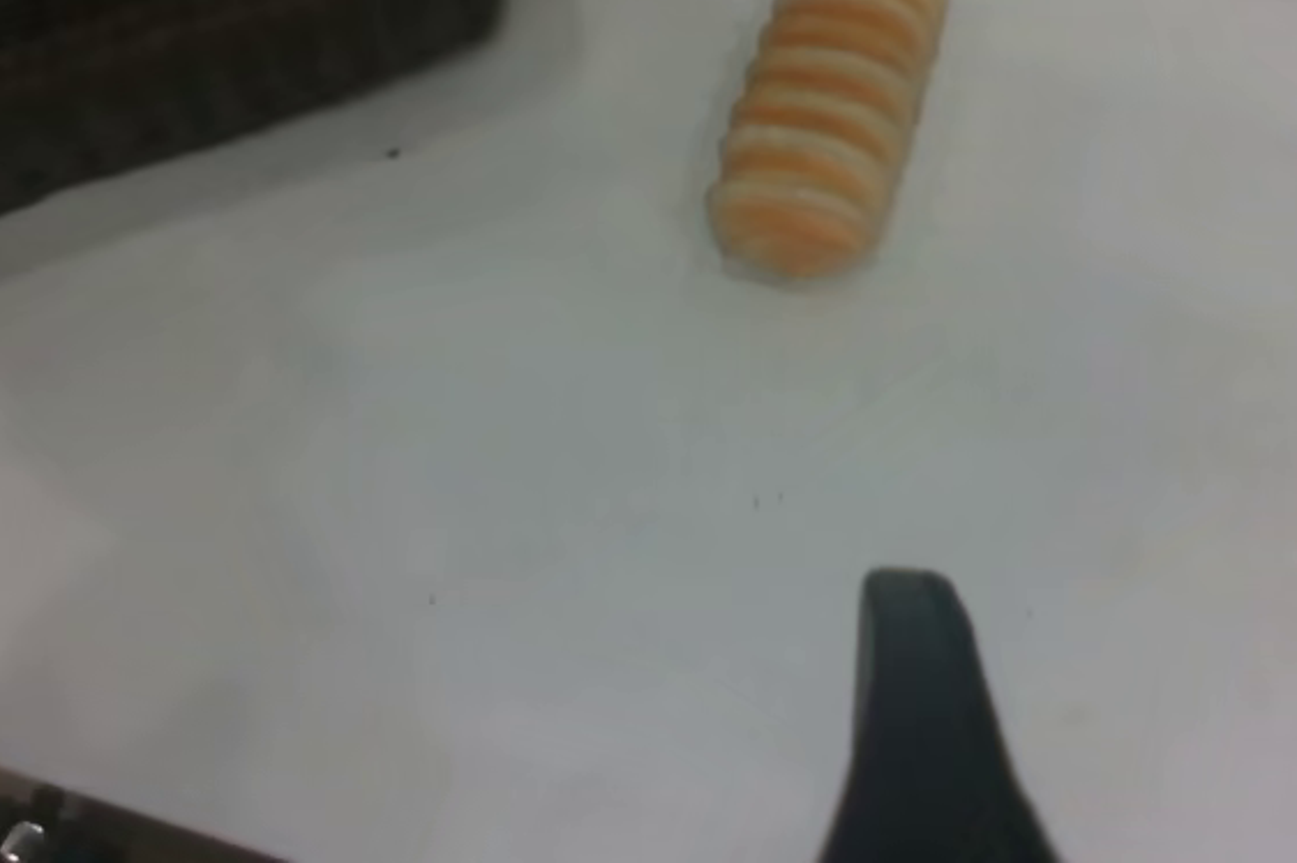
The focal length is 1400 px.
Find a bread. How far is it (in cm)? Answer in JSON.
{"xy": [831, 100], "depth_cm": 48.6}
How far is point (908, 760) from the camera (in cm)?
9.2
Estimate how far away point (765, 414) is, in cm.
48.5
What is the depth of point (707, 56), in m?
0.548
